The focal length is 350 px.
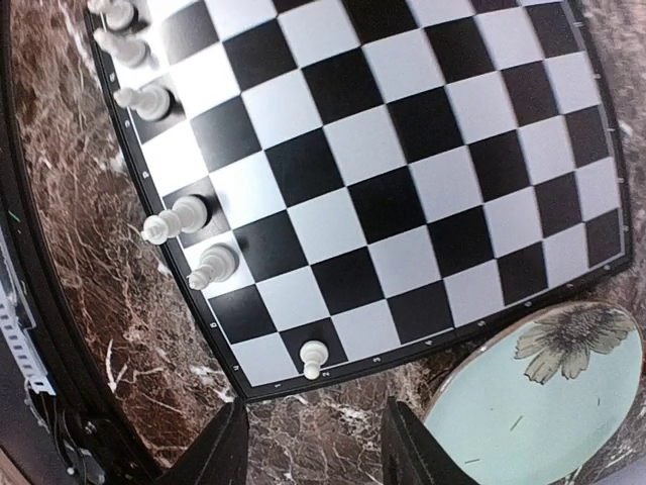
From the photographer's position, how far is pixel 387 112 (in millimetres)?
156

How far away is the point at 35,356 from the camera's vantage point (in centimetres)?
24.2

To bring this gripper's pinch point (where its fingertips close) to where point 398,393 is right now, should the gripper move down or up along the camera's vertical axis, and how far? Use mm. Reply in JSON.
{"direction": "down", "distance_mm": 50}

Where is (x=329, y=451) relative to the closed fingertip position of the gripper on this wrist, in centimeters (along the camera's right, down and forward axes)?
(1.2, 10.9, 14.1)

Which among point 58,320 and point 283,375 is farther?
point 58,320

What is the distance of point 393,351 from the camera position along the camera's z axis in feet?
0.620

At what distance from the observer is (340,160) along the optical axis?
0.164 m

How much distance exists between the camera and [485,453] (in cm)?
21.6

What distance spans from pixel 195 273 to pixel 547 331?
0.212m

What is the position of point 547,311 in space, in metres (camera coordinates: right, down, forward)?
(0.137, 0.040, 0.168)

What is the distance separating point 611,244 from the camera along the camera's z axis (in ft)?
0.525

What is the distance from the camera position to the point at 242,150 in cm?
16.6

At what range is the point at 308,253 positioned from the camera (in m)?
0.177

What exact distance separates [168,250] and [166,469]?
236 mm

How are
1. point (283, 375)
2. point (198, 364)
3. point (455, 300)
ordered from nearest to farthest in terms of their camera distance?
point (455, 300), point (283, 375), point (198, 364)

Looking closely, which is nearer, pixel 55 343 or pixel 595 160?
pixel 595 160

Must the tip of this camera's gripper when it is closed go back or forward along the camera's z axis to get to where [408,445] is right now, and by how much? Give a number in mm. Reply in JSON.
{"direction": "back", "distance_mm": 22}

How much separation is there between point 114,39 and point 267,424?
0.867 ft

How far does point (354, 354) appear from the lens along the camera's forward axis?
19.1cm

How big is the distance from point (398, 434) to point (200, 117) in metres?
0.163

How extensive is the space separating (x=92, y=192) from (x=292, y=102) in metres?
0.147

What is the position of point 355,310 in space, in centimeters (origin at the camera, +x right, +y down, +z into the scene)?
(2.3, 3.6, 18.4)

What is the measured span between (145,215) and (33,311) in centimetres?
16.2

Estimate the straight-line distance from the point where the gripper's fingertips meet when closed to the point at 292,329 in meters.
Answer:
0.098

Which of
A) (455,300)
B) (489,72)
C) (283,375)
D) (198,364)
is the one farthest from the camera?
(198,364)

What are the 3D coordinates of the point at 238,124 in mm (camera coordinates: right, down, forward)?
(-38, -59, 163)

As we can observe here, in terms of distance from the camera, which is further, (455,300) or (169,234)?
(455,300)
